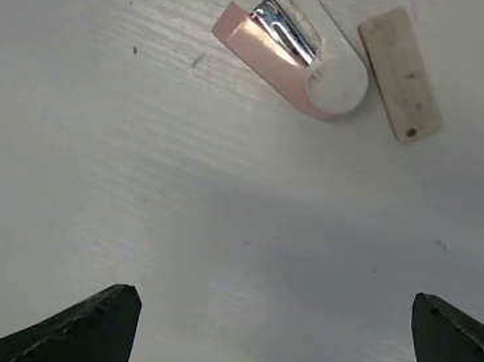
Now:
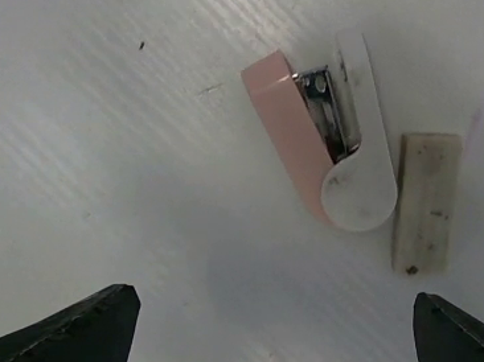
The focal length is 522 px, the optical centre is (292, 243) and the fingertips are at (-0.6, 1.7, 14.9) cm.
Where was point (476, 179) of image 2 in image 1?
[434, 34]
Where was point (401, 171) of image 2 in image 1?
[367, 54]
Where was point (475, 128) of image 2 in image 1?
out of view
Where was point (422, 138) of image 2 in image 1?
[371, 20]
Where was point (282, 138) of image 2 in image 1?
[260, 64]
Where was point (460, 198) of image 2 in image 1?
[427, 56]
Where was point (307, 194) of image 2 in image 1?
[297, 100]
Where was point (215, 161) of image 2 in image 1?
[224, 114]
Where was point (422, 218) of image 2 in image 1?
[400, 85]
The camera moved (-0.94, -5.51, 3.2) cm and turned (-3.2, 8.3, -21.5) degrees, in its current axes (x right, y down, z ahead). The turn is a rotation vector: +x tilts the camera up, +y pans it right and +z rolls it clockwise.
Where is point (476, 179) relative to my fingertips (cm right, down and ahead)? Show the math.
Same point in image 1: (434, 34)
Lens distortion: small
With the camera's turn undone = (434, 34) rotated by (3.2, -8.3, 21.5) degrees = (429, 61)
Shift in y = 61 - 179 = -118 px
Pixels from centre = 61 - 243 = -182 px
Depth = (focal length * move down - pixels from centre * move ahead) / shift = (522 * (-5.51) - (-182) * 3.2) / (-118) = (-2876.22 - (-582.4)) / (-118) = -2293.82 / (-118) = 19.4 cm
Right of the camera = (x - centre x) * depth / focal length = (476 - 292) * 19.4 / 522 = 6.8 cm
Down from the camera = (y - centre y) * depth / focal length = (179 - 243) * 19.4 / 522 = -2.4 cm
Offset = (right, down, depth) - fingertips = (6.8, -2.4, 19.4) - (-0.6, 1.7, 14.9) = (7.4, -4.1, 4.5) cm
Between the fingers? no
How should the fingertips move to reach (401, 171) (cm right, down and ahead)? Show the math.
Same point in image 1: (367, 54)
Lens distortion: small
With the camera's turn undone = (367, 54) rotated by (3.2, -8.3, 21.5) degrees = (363, 52)
Shift in y = 52 - 171 = -119 px
Pixels from centre = 52 - 243 = -191 px
Depth = (focal length * move down - pixels from centre * move ahead) / shift = (522 * (-5.51) - (-191) * 3.2) / (-119) = (-2876.22 - (-611.2)) / (-119) = -2265.02 / (-119) = 19.0 cm
Right of the camera = (x - centre x) * depth / focal length = (401 - 292) * 19.0 / 522 = 4.0 cm
Down from the camera = (y - centre y) * depth / focal length = (171 - 243) * 19.0 / 522 = -2.6 cm
Offset = (right, down, depth) - fingertips = (4.0, -2.6, 19.0) - (-0.6, 1.7, 14.9) = (4.6, -4.3, 4.1) cm
Between the fingers? no
